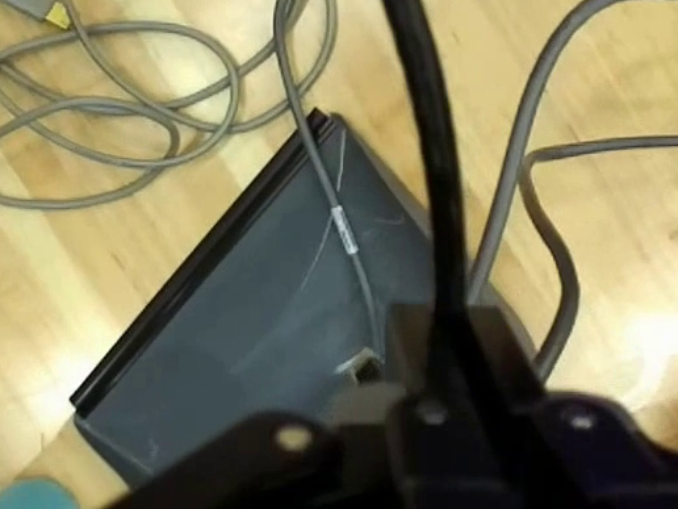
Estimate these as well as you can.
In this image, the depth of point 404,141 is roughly 0.516 m.
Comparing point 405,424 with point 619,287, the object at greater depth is point 619,287.
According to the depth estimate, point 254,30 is 0.514 m from the camera.
